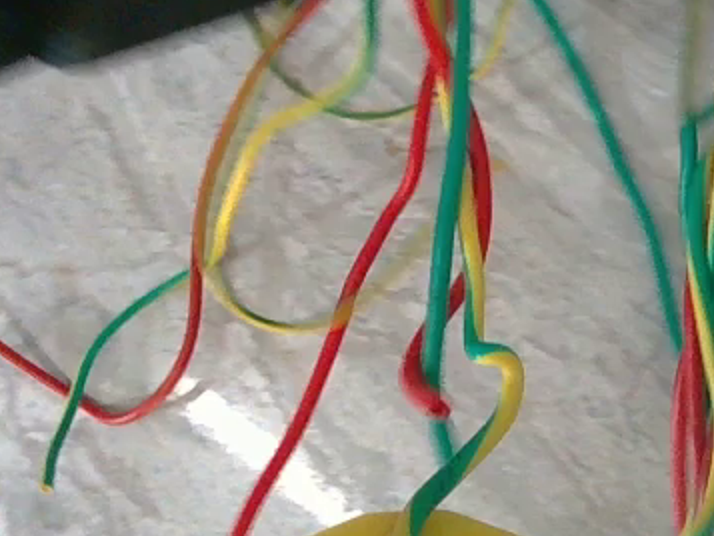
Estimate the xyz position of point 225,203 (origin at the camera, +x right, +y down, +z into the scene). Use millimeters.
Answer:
(-35, -18, 212)

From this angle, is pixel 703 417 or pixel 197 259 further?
pixel 197 259

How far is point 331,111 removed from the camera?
203mm

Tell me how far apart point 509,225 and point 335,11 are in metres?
0.074

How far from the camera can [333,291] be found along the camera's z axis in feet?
0.651

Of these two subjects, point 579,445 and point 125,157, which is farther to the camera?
point 125,157

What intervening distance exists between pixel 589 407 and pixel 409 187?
0.067 m

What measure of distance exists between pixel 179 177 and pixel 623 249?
0.120m

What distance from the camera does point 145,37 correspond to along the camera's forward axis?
83 millimetres

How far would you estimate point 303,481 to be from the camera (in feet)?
0.648

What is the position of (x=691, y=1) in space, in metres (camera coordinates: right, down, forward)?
(0.075, -0.060, 0.170)

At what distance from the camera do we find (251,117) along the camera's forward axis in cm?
21.2

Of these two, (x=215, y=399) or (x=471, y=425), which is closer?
(x=471, y=425)

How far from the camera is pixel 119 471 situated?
0.219m

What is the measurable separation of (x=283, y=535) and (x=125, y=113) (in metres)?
0.125

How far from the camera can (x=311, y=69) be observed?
0.675 feet

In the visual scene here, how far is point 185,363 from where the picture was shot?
8.38 inches

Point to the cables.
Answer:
(451, 235)
